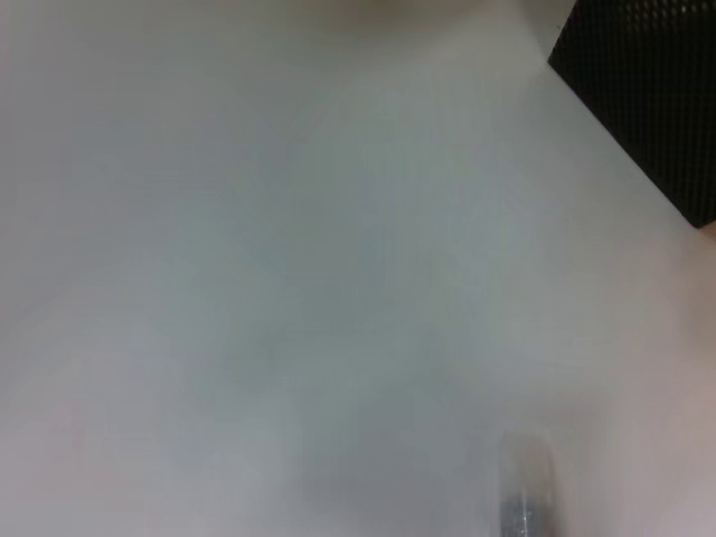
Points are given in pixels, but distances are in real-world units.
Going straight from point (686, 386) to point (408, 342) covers 3.2 inches.
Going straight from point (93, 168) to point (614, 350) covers 6.7 inches.
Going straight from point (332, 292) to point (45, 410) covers 3.6 inches.
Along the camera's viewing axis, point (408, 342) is 8.0 inches out.
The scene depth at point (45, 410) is 8.0 inches.
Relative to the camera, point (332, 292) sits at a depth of 8.1 inches.
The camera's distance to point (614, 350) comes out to 7.9 inches.
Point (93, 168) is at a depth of 8.6 inches.
